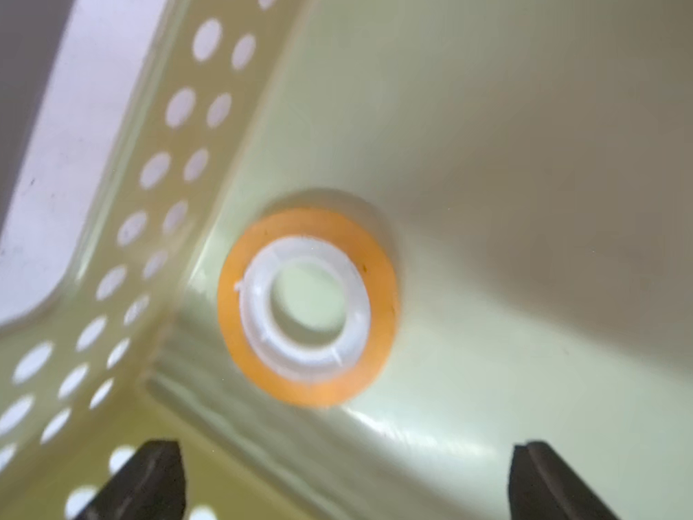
How much reach is still needed along the approach axis to get level with the storage box seen at [643, 80]? (Unit: cm) Tell me briefly. 5.2 centimetres.
Which one, up or down in the camera frame, makes the tool point straight at the storage box seen at [643, 80]? Tell me briefly. Up, in the camera frame.
What side-to-side motion aligns the claw with the storage box seen at [643, 80]? (Unit: cm) Answer in a sentence. It comes to 6.9 centimetres to the right.
